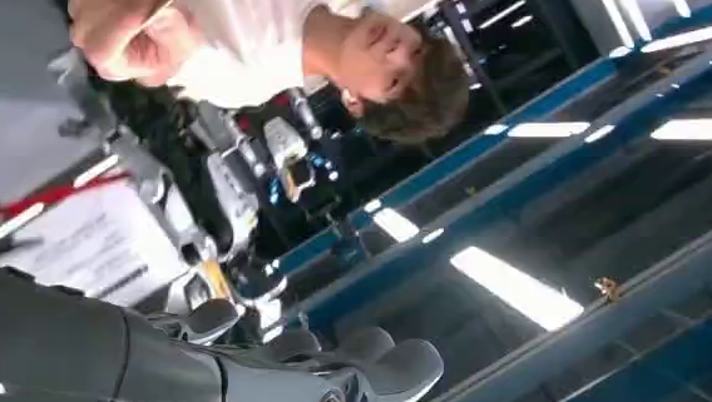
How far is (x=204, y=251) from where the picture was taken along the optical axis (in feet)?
6.357

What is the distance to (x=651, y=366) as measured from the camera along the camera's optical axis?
218.3 cm

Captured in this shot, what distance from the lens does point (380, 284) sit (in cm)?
417.1

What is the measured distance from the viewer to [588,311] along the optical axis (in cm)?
245.4

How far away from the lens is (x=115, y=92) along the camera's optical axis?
80.09 inches

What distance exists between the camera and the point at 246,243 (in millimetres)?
2190

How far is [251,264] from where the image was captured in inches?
89.20

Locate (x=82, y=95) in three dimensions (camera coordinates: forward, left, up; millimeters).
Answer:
(1965, 1043, 402)

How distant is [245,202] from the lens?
85.75 inches

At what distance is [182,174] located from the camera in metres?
2.019
